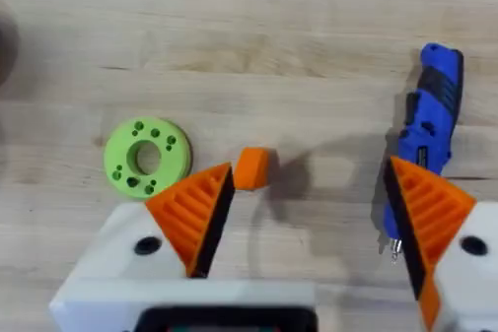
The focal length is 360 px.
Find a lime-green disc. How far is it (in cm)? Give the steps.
Position in the image: (141, 130)
Edges: (107, 177), (183, 133)
Size in the image = √((183 − 107)² + (177 − 133)²) = 88 px
Real size ≈ 9.2 cm
Depth = focal length × real size ÷ size in the image = 360 × 9.2 ÷ 88 = 37.6 cm
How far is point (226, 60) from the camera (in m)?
0.407
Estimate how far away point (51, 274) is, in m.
0.399
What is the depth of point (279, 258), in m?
0.392
